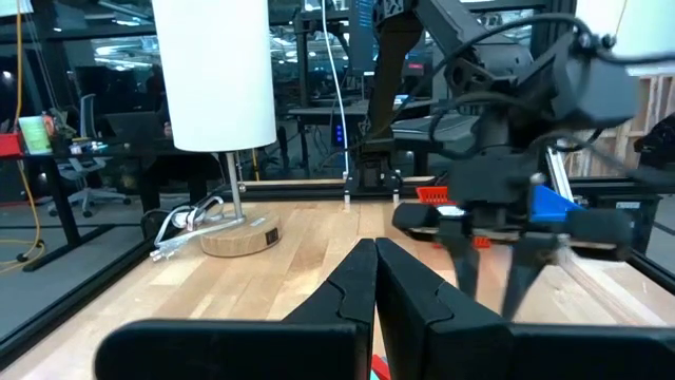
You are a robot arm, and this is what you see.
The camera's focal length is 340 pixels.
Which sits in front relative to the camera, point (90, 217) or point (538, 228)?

Point (538, 228)

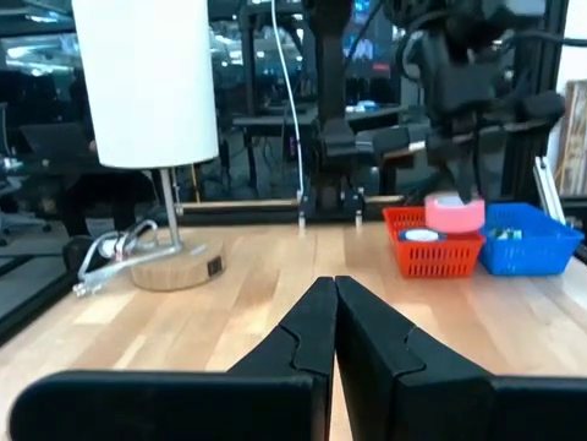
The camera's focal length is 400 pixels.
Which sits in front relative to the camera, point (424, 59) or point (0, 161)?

Point (424, 59)

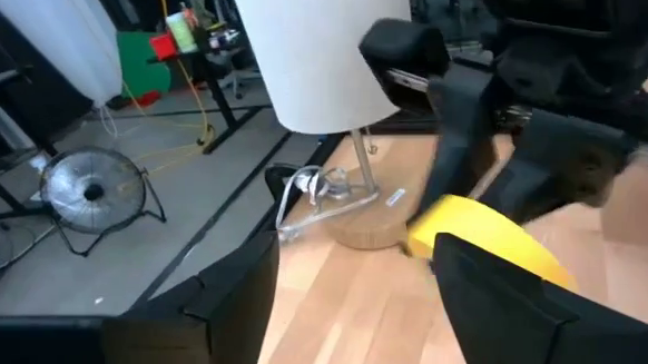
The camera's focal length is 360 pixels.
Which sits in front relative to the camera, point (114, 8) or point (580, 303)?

Point (580, 303)

